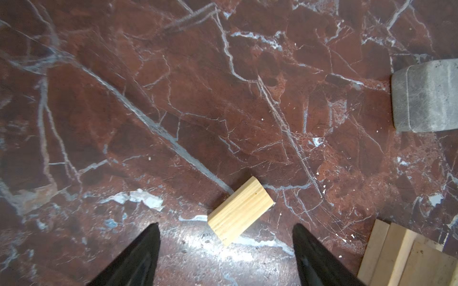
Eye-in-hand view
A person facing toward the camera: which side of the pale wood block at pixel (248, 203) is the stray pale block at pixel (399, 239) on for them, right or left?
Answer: Left.
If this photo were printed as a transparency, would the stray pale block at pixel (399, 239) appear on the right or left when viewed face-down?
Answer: Left.
